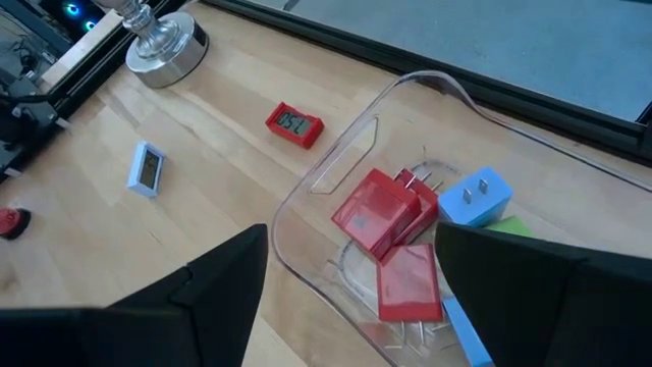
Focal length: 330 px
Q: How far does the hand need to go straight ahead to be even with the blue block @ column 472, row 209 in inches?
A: about 4.5 in
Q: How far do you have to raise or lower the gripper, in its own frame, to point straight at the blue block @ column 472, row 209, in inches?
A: down by 1.7 in
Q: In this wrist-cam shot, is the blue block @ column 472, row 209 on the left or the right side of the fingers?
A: right
